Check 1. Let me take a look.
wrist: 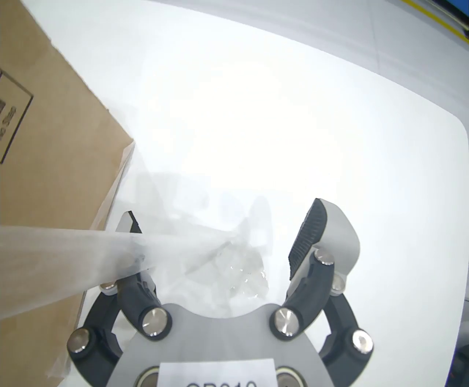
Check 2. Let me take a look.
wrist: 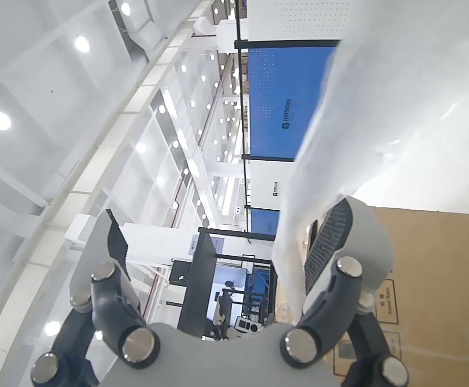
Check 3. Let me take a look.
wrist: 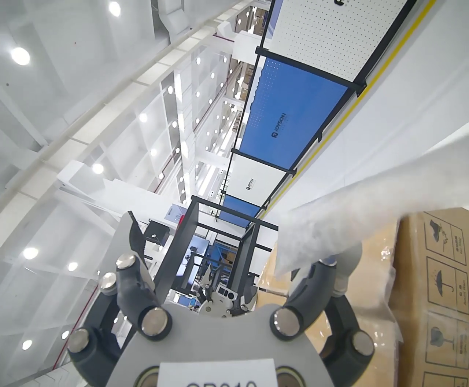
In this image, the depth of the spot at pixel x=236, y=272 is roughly 97.7 centimetres.
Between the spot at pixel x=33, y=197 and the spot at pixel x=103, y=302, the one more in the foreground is the spot at pixel x=103, y=302.
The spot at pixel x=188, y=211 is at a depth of 83.6 centimetres.
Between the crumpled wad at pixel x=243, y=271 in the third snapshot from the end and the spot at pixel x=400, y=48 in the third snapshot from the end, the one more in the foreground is the crumpled wad at pixel x=243, y=271 in the third snapshot from the end.
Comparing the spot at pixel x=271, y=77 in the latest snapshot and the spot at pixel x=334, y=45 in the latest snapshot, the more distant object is the spot at pixel x=271, y=77 in the latest snapshot.
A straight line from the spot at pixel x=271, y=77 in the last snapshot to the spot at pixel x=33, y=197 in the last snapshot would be 342.7 centimetres long.
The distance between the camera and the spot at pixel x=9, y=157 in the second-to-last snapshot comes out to 265.4 centimetres.
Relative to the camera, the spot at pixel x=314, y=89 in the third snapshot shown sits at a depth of 197.7 centimetres.
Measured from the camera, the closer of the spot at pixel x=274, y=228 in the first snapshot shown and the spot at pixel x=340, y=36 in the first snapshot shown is the spot at pixel x=274, y=228 in the first snapshot shown.
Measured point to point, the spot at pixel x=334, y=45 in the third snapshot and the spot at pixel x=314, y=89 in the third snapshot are 46.4 centimetres apart.
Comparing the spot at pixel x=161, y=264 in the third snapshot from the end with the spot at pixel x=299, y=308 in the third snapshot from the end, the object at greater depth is the spot at pixel x=161, y=264 in the third snapshot from the end.
